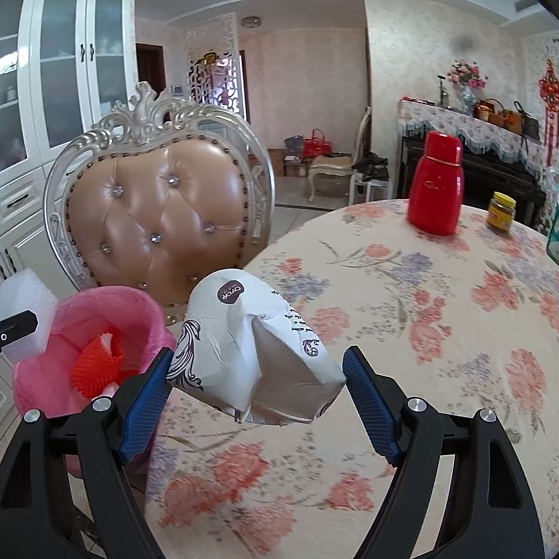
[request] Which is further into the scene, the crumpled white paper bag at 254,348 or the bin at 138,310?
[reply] The more distant is the bin.
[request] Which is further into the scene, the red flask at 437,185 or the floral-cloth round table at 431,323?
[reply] The more distant is the red flask.
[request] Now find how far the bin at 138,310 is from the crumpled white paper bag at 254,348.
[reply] About 0.309 metres apart.
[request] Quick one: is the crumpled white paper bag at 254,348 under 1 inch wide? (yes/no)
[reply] No
